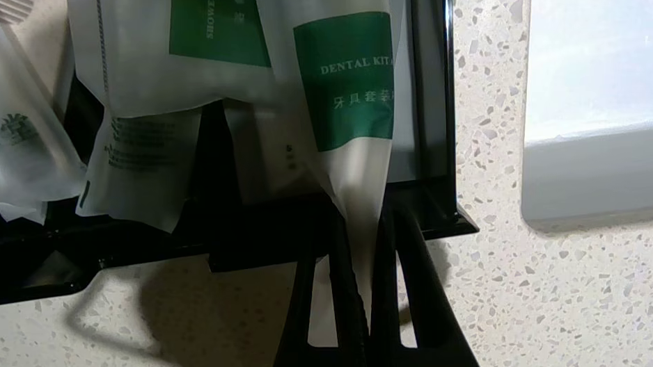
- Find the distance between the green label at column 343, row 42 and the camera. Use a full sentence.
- The distance from the camera to the green label at column 343, row 42 is 4.0 in.
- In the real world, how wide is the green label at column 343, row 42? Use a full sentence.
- From the image, the width of the green label at column 343, row 42 is estimated at 0.8 in.
